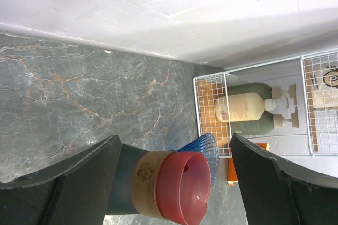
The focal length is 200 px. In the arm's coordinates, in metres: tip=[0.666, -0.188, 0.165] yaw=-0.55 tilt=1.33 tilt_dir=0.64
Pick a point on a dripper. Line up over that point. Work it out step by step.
Dripper: at (211, 151)
Going straight down, the gripper lands at: (66, 146)
Offset right in the picture ≈ 0.236 m
Offset up in the picture ≈ 0.005 m (measured parallel to the ground, though from here the point appears below the landing spot)
Picture right, in the arm's axes = (cos(yaw), sin(yaw)) = (cos(-0.55), sin(-0.55)) = (0.853, -0.523)
Picture up, in the arm's axes = (-sin(yaw), cos(yaw)) = (0.523, 0.853)
Move = offset right × picture right + offset up × picture up = 0.236 × (0.853, -0.523) + 0.005 × (0.523, 0.853) = (0.204, -0.119) m
Goal = tip + move = (0.666, -0.188) + (0.204, -0.119) = (0.870, -0.307) m
Length of the move = √(0.204² + (-0.119)²) = 0.236 m
Lined up to begin with (within 0.02 m)? 0.236 ≥ 0.02, so no
